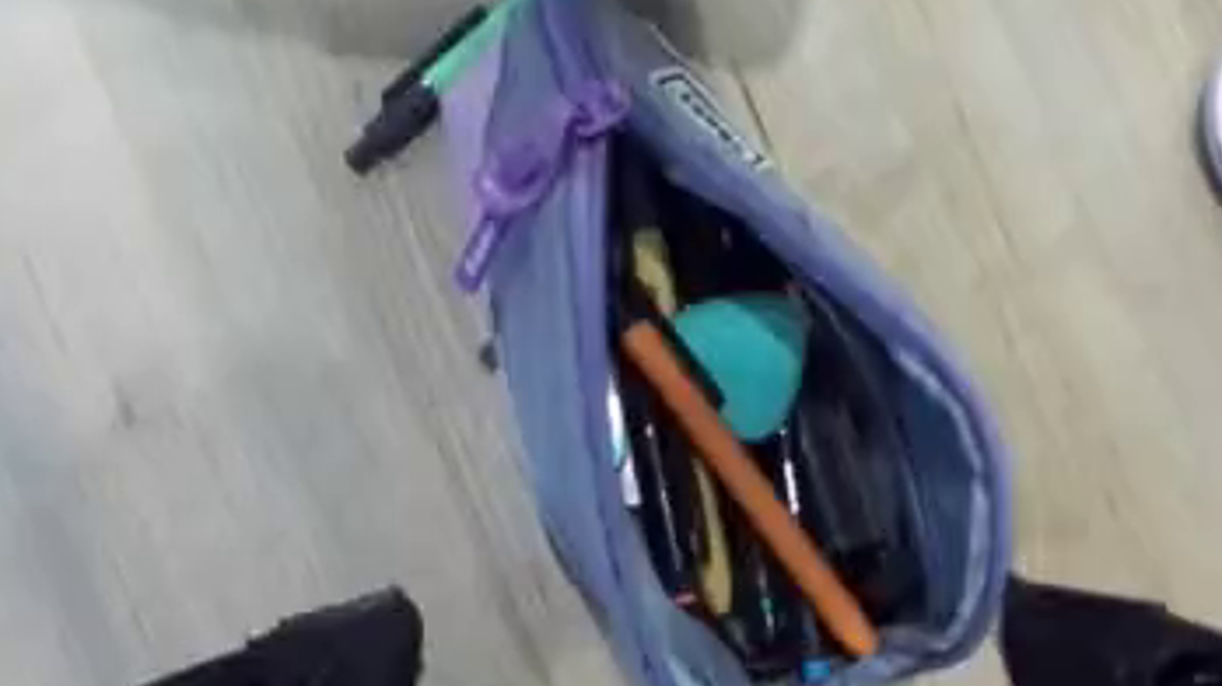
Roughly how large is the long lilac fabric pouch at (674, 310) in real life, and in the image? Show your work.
True span ≈ 19.9 cm
Edges: (511, 25), (888, 684)
Span in the image = sqrt((888 - 511)^2 + (684 - 25)^2) = 759 px
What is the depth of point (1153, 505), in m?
0.420
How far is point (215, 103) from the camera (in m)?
0.382
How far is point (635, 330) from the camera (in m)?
0.351
